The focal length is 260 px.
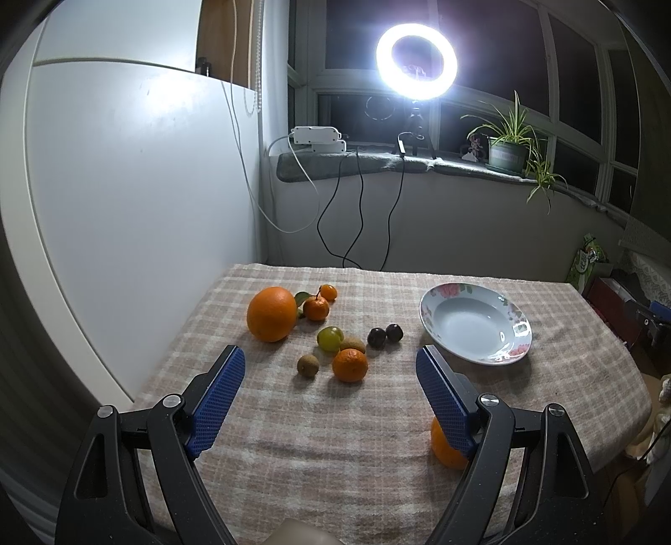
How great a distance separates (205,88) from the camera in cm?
33.3

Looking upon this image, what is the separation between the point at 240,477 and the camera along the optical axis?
17.2 centimetres

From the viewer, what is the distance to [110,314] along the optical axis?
21.5 centimetres

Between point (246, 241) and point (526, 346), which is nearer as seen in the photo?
point (526, 346)

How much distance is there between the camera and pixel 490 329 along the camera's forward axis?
1.094ft

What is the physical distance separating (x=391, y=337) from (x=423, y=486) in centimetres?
19.6

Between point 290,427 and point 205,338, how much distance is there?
0.601ft

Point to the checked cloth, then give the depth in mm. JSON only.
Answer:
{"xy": [335, 439], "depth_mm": 214}

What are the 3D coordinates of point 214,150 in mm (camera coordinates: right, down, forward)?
(-227, -252, 424)

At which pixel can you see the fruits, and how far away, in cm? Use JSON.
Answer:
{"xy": [327, 330], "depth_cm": 32.1}

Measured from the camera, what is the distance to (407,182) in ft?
2.14

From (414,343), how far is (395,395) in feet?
0.30

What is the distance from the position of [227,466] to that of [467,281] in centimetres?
49.5

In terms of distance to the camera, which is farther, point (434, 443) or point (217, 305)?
point (217, 305)

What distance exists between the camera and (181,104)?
11.31 inches

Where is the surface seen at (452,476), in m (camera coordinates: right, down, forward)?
(0.112, 0.183, 0.167)

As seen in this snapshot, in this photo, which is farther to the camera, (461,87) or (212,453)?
(461,87)

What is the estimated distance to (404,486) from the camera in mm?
167

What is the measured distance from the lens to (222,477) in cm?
17.0
